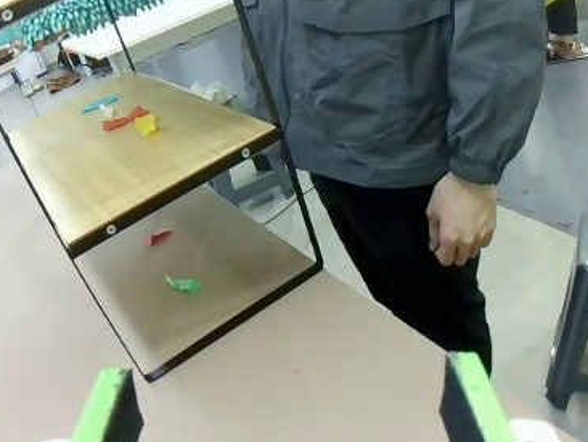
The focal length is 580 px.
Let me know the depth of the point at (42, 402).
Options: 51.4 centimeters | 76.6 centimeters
51.4 centimeters

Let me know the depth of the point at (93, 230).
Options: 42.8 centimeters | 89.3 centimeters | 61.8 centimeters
42.8 centimeters

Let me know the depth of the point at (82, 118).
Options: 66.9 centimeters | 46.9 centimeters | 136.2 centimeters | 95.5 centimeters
66.9 centimeters

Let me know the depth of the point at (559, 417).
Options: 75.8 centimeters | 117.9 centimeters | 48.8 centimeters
117.9 centimeters

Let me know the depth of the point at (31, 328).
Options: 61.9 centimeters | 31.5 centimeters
61.9 centimeters

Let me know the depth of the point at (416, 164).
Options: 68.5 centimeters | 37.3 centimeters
68.5 centimeters

